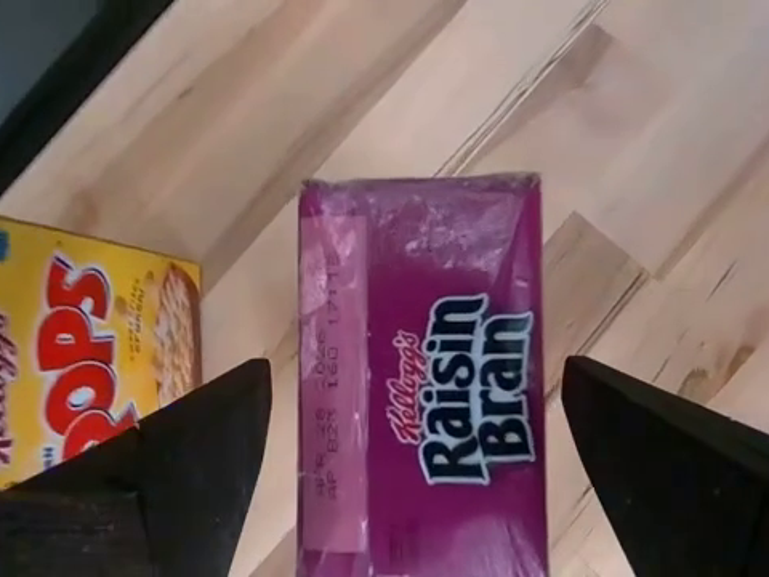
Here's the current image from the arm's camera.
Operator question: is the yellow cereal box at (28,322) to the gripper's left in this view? Yes
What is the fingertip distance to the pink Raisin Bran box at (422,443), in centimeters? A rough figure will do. Estimated at 3 centimeters.
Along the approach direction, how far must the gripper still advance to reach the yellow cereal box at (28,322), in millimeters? Estimated 12 millimeters.
